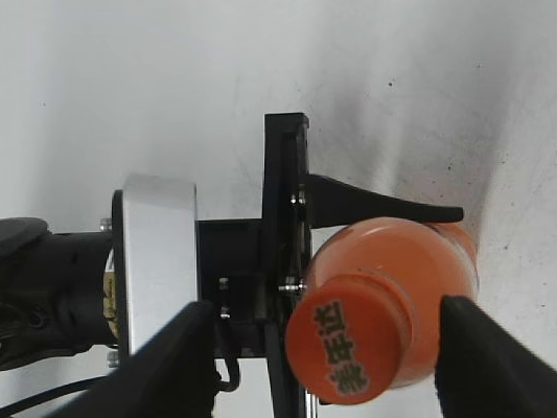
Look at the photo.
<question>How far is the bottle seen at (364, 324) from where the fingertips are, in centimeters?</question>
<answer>1.1</answer>
